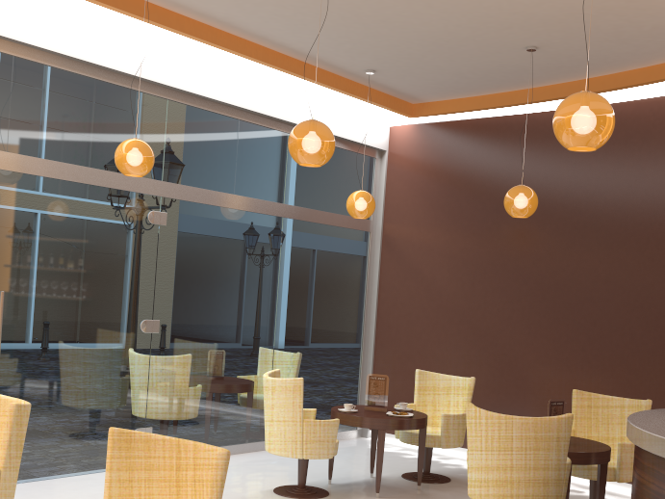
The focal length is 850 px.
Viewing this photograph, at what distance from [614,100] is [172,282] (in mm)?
4799

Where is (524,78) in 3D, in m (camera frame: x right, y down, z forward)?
(1.93, -1.71, 8.64)

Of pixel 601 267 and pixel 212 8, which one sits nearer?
pixel 212 8

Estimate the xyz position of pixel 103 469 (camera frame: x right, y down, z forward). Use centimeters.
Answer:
(-203, 195, 748)

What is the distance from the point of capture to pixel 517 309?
29.9 feet

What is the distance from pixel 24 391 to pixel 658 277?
574 centimetres

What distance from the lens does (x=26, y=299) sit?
22.7ft

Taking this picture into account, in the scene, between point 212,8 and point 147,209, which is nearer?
point 212,8

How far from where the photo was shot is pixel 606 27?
6951mm

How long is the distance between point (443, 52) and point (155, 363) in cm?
392

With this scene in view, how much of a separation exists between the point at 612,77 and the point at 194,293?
4515 millimetres

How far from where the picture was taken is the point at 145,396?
25.7 feet

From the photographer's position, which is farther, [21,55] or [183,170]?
[183,170]

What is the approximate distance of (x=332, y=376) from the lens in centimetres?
987

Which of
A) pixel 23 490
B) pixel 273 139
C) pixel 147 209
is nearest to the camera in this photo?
pixel 23 490

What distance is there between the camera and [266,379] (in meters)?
7.09

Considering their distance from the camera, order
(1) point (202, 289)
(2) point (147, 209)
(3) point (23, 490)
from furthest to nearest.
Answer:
(1) point (202, 289), (2) point (147, 209), (3) point (23, 490)

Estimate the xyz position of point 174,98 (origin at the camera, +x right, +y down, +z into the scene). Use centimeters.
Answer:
(-147, -139, 805)

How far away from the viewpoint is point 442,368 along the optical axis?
31.8 ft

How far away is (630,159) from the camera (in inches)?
328

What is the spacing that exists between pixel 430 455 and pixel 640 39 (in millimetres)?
4166

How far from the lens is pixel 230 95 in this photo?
847cm

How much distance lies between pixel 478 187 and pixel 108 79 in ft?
13.8
